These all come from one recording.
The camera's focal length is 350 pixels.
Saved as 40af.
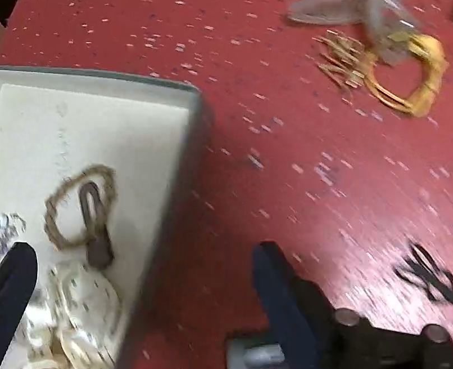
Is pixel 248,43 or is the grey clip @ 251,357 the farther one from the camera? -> Pixel 248,43
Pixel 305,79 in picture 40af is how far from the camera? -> Approx. 195 mm
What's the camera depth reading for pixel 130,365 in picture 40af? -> Approx. 183 mm
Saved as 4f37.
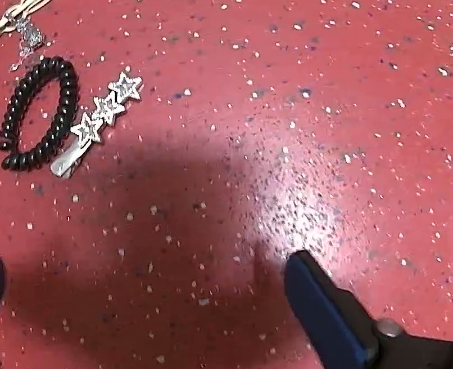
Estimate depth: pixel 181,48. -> Approx. 163 mm
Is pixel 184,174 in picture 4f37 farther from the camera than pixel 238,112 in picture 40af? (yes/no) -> No
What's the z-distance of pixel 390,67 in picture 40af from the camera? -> Approx. 183 mm
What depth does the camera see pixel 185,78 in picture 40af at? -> Approx. 213 mm
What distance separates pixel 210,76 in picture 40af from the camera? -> Approx. 209 mm
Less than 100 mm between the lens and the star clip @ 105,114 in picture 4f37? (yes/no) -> No
